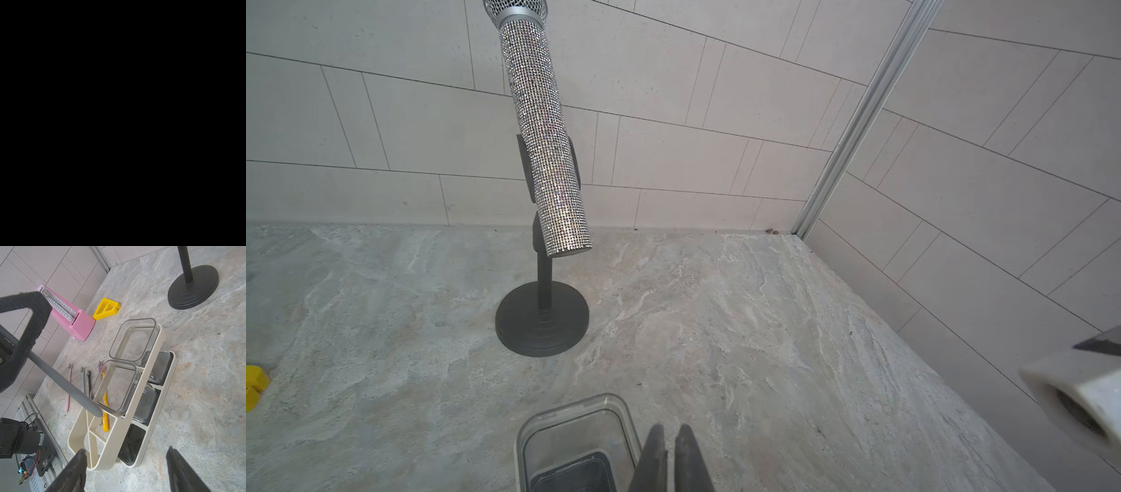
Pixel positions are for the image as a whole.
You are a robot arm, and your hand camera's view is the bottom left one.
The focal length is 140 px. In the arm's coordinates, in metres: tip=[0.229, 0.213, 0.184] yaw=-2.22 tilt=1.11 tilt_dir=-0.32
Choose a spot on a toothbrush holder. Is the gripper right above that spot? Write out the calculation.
Toothbrush holder: at (107, 448)
Spot straight below the gripper: (186, 462)
Offset right in the image ~ -0.074 m
Offset up in the image ~ 0.014 m
Image right, in the arm's axes = (cos(yaw), sin(yaw)) = (cos(-2.22), sin(-2.22)) = (-0.605, -0.797)
Image up, in the arm's axes = (-sin(yaw), cos(yaw)) = (0.797, -0.605)
Move = offset right * image right + offset up * image up = -0.074 * (-0.605, -0.797) + 0.014 * (0.797, -0.605) = (0.056, 0.051) m
Target = tip + move = (0.229, 0.213) + (0.056, 0.051) = (0.285, 0.264) m
Length of the move = sqrt(0.056**2 + 0.051**2) = 0.076 m
Lined up (within 0.02 m)? 0.076 >= 0.02, so no
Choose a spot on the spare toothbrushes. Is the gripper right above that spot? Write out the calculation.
Spare toothbrushes: at (83, 375)
Spot straight below the gripper: (186, 462)
Offset right in the image ~ -0.288 m
Offset up in the image ~ 0.240 m
Image right, in the arm's axes = (cos(yaw), sin(yaw)) = (cos(-2.22), sin(-2.22)) = (-0.605, -0.797)
Image up, in the arm's axes = (-sin(yaw), cos(yaw)) = (0.797, -0.605)
Move = offset right * image right + offset up * image up = -0.288 * (-0.605, -0.797) + 0.240 * (0.797, -0.605) = (0.366, 0.084) m
Target = tip + move = (0.229, 0.213) + (0.366, 0.084) = (0.595, 0.297) m
Length of the move = sqrt(0.366**2 + 0.084**2) = 0.376 m
Lined up (within 0.02 m)? 0.376 >= 0.02, so no
